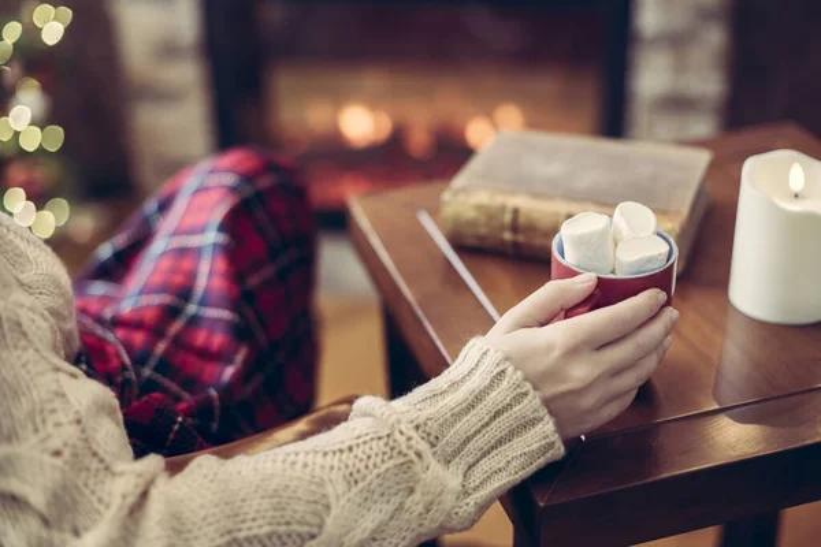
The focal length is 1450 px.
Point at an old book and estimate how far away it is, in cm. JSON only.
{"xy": [569, 186], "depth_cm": 111.5}
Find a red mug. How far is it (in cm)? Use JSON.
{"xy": [613, 282], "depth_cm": 93.3}
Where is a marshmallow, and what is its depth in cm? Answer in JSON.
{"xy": [589, 242], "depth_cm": 93.5}
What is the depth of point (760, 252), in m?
0.989
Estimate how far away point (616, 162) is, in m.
1.160
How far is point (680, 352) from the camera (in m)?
0.996
